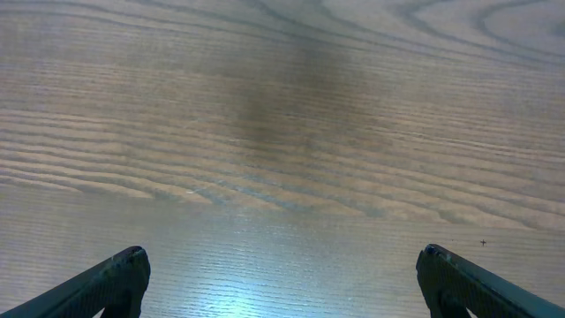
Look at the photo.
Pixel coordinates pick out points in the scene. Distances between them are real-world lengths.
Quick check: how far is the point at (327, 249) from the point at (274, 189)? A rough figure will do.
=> Around 82 millimetres
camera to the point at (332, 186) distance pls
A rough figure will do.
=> Around 307 millimetres
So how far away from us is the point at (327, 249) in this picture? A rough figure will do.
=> Around 294 millimetres
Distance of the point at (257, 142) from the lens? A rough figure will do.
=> Around 312 millimetres
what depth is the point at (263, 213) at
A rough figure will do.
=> Around 298 millimetres
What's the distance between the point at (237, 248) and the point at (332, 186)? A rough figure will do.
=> Around 118 millimetres
